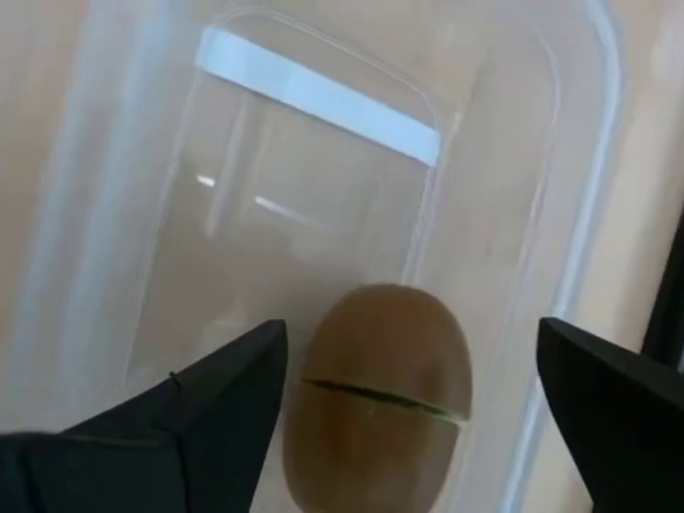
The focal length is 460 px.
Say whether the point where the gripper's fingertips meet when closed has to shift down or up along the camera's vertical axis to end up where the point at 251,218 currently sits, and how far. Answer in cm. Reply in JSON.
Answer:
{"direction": "up", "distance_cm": 3.0}

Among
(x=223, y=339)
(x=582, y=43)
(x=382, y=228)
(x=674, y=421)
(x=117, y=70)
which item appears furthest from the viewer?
(x=582, y=43)

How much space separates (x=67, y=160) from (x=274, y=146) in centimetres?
5.1

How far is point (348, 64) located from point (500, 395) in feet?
0.473

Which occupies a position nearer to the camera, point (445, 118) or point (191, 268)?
point (191, 268)

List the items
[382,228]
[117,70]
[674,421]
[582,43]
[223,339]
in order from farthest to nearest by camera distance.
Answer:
[582,43] → [382,228] → [223,339] → [117,70] → [674,421]

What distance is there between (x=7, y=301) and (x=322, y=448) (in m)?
0.080

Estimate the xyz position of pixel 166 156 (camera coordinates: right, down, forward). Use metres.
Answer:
(-0.045, -0.026, 0.120)

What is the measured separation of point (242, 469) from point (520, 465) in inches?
6.68

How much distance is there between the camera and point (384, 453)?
0.104m

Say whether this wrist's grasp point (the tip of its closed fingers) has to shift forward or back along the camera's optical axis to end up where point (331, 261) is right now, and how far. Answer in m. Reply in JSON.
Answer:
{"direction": "forward", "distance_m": 0.038}

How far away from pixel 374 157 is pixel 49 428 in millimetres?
116

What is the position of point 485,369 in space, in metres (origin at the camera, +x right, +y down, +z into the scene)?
(0.059, 0.046, 0.185)

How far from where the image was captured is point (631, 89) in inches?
8.06

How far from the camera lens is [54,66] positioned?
0.107 meters

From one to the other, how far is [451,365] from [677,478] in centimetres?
5.9

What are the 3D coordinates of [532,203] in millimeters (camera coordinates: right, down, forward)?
(78, -22, 184)

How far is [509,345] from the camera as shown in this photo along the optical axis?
0.624 ft

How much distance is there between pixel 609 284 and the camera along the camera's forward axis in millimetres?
217

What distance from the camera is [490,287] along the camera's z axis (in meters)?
0.180

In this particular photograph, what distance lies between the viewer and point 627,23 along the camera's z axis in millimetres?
197

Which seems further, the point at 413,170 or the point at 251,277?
the point at 413,170

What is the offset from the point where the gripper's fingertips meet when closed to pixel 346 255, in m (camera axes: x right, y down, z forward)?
(-0.014, -0.019, 0.040)

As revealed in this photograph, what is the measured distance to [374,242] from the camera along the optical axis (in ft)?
0.499

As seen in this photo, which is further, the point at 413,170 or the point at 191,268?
the point at 413,170

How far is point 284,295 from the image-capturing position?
140 mm

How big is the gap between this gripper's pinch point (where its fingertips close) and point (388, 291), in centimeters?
1.8
